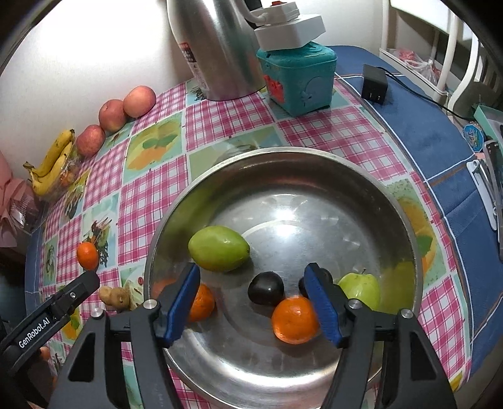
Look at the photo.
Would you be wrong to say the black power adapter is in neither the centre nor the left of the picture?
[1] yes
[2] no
2
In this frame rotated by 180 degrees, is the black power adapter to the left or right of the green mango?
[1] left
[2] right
1
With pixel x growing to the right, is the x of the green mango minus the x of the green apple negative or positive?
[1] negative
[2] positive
1
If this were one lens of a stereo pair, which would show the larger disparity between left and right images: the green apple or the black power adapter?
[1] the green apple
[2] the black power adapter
1
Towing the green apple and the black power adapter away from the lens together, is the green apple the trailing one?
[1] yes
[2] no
1
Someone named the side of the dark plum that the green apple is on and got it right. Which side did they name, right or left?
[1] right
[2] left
1
